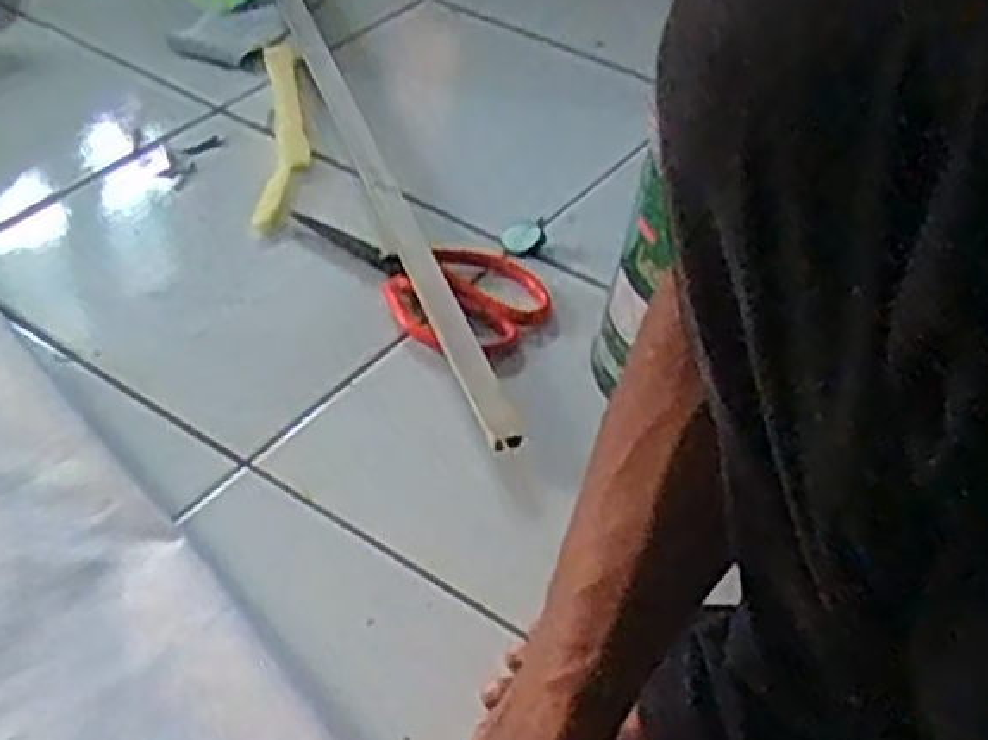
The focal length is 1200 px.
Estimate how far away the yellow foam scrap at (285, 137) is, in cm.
95.8
